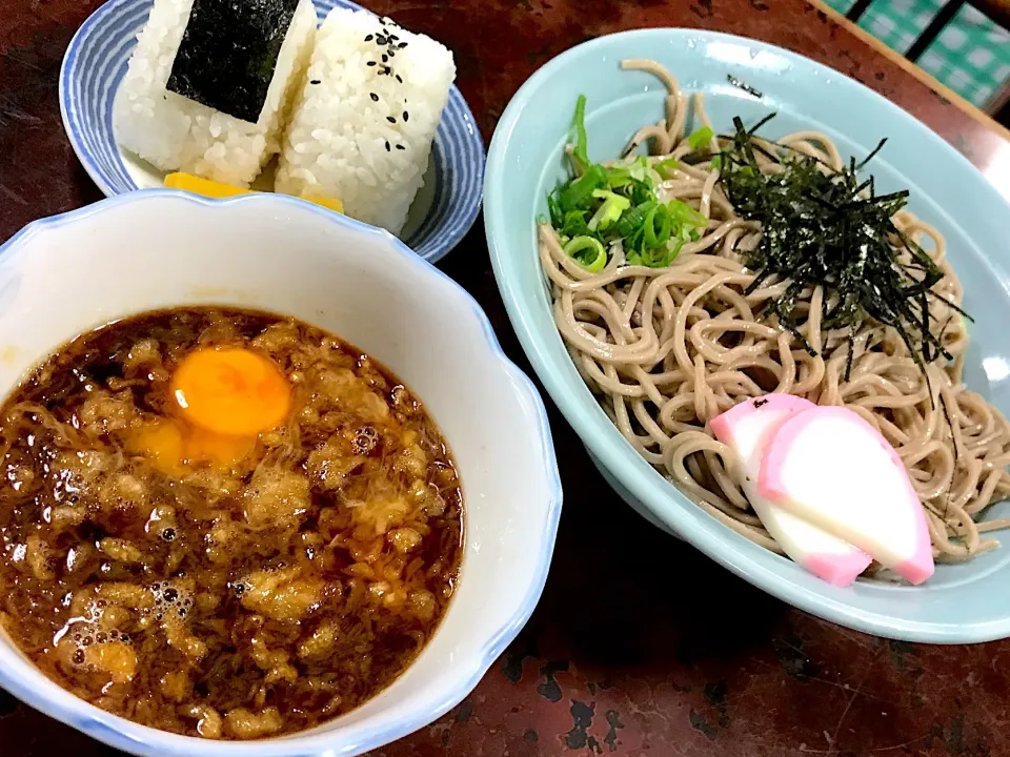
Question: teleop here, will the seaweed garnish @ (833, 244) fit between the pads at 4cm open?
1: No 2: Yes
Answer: 1: No

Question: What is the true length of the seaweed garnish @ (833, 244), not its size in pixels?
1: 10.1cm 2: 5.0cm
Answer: 1: 10.1cm

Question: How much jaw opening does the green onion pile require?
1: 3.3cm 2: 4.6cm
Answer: 2: 4.6cm

